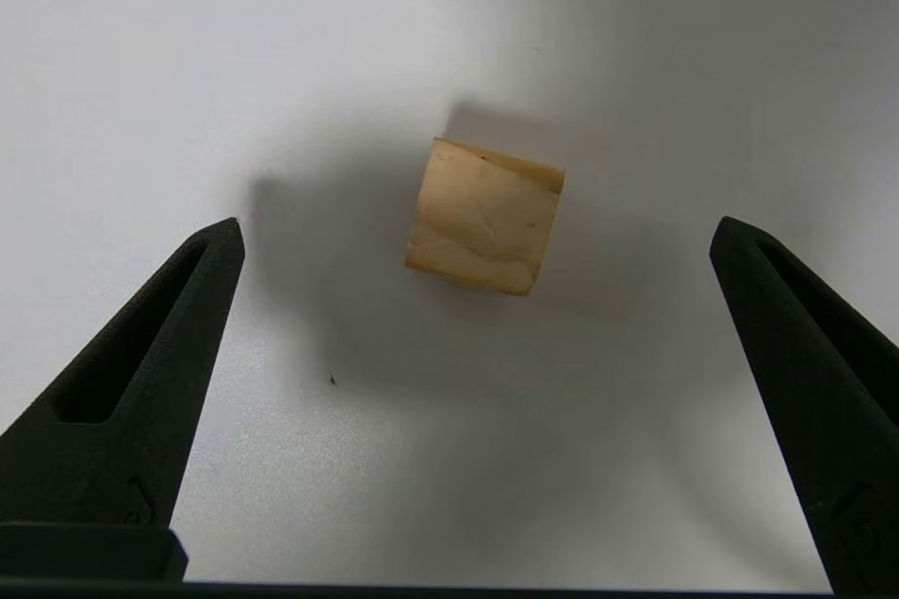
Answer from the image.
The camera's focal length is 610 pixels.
Grasp planning: width of the cube (m)? Answer "NOT_FOUND" if you can't see it.

0.026 metres

